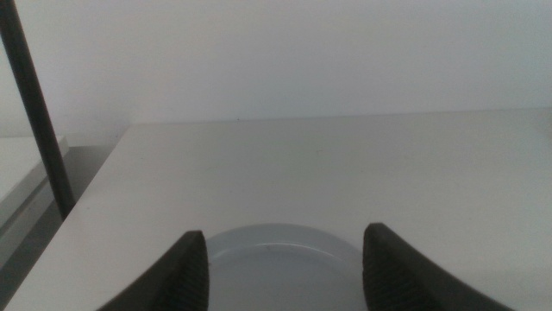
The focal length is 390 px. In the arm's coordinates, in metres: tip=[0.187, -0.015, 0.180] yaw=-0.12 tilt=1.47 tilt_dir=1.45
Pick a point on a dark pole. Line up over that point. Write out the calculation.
Dark pole: at (35, 103)
Where the gripper would land: below the image
Offset right in the image ≈ -0.242 m
Offset up in the image ≈ 0.282 m
Image right, in the arm's axes = (cos(yaw), sin(yaw)) = (cos(-0.12), sin(-0.12)) = (0.993, -0.120)
Image up, in the arm's axes = (-sin(yaw), cos(yaw)) = (0.120, 0.993)
Move = offset right × image right + offset up × image up = -0.242 × (0.993, -0.120) + 0.282 × (0.120, 0.993) = (-0.206, 0.309) m
Goal = tip + move = (0.187, -0.015) + (-0.206, 0.309) = (-0.019, 0.294) m
Distance to move = √((-0.206)² + 0.309²) = 0.371 m
Lined up before moving (within 0.02 m)? 0.371 ≥ 0.02, so no
